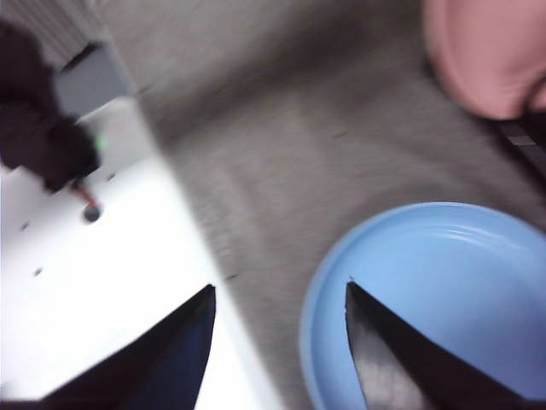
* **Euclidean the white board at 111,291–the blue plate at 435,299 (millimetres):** 266
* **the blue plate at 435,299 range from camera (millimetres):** 288
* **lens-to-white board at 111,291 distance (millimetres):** 335
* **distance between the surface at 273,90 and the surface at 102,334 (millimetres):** 270
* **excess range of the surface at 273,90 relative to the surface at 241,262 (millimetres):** 55
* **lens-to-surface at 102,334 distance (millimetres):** 324
